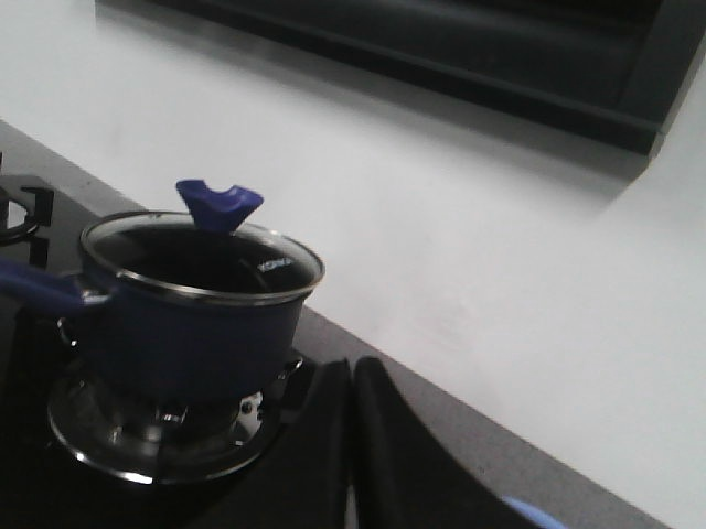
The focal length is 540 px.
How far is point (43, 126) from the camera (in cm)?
100.3
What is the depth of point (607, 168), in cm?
48.5
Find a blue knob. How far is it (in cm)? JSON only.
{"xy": [218, 205], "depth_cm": 38.5}
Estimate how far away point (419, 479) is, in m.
0.070
